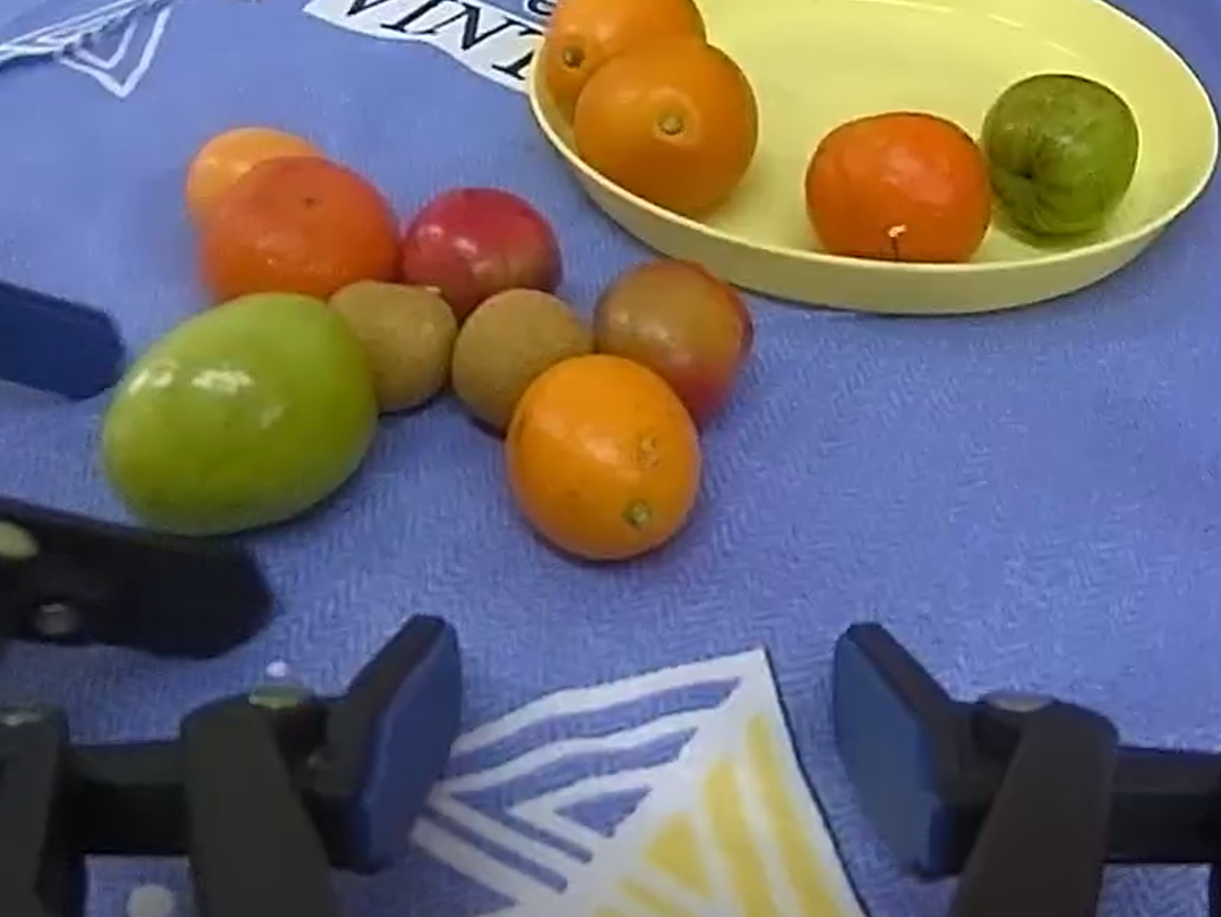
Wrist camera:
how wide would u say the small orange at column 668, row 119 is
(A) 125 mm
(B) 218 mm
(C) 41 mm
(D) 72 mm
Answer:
C
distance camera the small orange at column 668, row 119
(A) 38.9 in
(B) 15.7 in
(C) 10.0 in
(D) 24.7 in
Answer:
C
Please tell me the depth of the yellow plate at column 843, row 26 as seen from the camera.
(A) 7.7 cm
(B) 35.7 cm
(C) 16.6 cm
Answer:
B
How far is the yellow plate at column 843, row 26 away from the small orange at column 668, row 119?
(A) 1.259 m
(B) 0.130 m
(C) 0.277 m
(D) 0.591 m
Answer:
B
